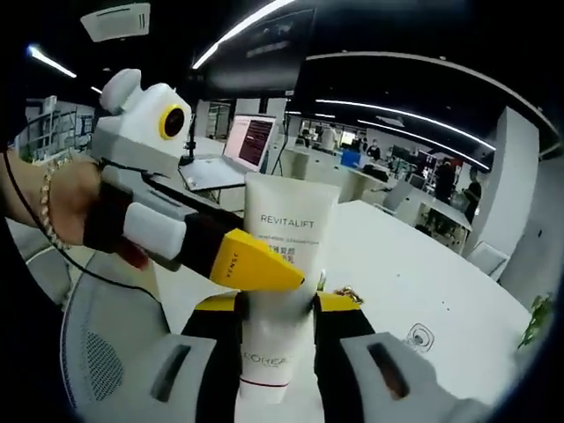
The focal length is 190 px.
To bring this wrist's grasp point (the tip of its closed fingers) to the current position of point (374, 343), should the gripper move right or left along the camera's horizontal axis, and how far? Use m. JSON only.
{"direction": "right", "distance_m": 0.024}

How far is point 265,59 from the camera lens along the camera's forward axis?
47.2cm

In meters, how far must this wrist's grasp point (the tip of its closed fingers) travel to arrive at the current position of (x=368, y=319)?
0.337

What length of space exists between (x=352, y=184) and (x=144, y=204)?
2.970 metres

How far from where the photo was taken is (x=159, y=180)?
0.389ft

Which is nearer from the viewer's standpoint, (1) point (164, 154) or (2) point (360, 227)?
(1) point (164, 154)

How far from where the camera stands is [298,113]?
212.76 inches

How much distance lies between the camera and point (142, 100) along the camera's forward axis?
80 millimetres

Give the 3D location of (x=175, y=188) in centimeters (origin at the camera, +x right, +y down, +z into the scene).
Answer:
(-8.1, -1.8, 12.8)

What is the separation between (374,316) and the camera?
0.340 metres

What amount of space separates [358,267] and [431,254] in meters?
0.480

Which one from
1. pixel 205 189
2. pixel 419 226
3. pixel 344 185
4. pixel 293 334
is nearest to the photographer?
pixel 293 334

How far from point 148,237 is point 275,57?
0.632 meters

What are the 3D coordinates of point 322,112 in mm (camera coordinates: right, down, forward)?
(1340, -3149, 5205)

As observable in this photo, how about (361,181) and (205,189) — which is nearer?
(205,189)

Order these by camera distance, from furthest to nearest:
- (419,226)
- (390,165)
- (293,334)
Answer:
(390,165) → (419,226) → (293,334)

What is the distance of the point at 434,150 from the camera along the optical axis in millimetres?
3995

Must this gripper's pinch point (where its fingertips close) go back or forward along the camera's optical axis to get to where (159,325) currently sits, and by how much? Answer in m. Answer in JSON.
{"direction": "forward", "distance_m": 0.114}

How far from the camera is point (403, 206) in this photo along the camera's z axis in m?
1.900

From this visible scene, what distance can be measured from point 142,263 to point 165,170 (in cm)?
7.4

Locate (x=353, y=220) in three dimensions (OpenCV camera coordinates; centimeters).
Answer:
(34.9, 4.3, 83.0)

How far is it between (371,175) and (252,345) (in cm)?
278.0

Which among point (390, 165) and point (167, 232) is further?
point (390, 165)

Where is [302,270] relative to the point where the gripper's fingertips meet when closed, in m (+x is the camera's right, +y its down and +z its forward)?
(0.001, -0.023, -0.028)

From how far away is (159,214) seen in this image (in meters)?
0.073

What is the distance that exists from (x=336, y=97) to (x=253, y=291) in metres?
5.641

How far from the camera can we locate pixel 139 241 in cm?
7.0
